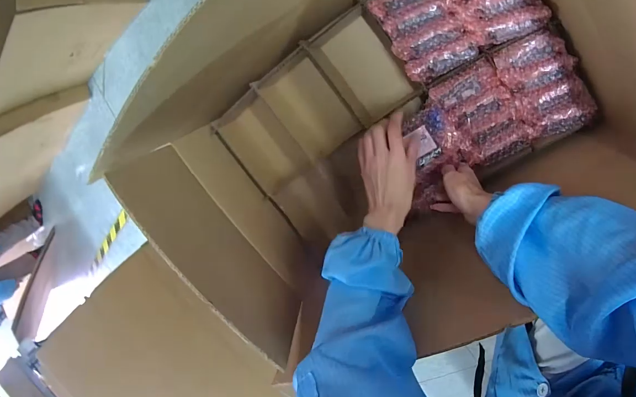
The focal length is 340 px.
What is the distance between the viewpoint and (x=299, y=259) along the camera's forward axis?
63.4 cm

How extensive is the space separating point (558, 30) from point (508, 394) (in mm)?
553

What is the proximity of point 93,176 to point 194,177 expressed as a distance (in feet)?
0.633

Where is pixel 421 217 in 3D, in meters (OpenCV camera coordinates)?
(0.177, 0.032, 0.568)

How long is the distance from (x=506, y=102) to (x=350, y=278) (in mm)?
344

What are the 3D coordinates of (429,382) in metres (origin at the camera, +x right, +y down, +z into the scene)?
(0.405, 0.709, 1.121)

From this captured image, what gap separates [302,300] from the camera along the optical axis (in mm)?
588

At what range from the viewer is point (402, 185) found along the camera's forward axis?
0.441 meters

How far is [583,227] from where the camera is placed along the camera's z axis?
0.230m

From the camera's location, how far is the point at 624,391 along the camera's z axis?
0.228m

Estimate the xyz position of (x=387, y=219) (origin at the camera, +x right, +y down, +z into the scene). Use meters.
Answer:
(0.088, 0.026, 0.425)

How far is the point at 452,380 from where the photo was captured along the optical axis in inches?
40.45

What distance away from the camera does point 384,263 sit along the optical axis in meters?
0.393

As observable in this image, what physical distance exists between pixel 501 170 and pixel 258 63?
428 mm

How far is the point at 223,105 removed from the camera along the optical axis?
0.588 m

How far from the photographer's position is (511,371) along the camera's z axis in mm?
383
